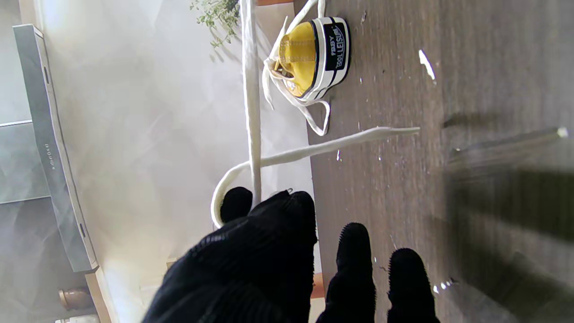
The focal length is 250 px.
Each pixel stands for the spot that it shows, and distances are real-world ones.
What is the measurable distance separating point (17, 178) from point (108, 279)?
294 mm

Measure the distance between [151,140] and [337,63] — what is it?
0.438m

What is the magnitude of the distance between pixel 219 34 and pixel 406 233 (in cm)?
52.6

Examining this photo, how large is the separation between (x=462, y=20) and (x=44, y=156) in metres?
0.702

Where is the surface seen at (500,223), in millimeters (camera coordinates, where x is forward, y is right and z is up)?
(89, 82, -18)

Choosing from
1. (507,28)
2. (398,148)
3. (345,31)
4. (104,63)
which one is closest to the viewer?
(507,28)

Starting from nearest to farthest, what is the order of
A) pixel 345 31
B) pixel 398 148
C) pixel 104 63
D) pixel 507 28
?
pixel 507 28 < pixel 398 148 < pixel 345 31 < pixel 104 63

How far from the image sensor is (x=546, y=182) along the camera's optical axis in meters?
0.072

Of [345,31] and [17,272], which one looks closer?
[345,31]

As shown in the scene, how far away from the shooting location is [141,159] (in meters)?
0.519

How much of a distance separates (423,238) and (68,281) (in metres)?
0.707

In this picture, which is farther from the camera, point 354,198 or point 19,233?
point 19,233

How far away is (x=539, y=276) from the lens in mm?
77

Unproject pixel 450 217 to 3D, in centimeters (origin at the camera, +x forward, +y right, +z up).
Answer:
(11.5, 8.2, -2.1)

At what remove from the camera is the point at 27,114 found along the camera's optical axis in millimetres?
507

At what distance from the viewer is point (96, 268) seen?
528 millimetres

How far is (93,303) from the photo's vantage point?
53.6 cm

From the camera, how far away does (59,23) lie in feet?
1.599

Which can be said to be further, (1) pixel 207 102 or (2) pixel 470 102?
(1) pixel 207 102

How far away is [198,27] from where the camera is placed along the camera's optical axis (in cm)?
50.8

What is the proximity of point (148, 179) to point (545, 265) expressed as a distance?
572mm

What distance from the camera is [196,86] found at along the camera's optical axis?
0.516 meters

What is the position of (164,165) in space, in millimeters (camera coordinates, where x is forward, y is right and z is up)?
(518, -241, 18)
